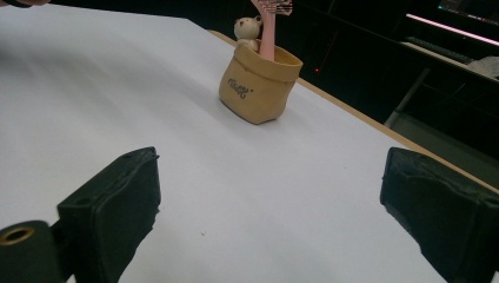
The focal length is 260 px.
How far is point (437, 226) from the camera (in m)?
0.069
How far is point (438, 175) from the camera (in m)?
0.071
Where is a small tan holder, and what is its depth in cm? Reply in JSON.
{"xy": [259, 79], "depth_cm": 27.2}
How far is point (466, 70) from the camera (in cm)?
87.8
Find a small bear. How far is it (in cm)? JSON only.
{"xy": [246, 26], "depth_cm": 26.7}
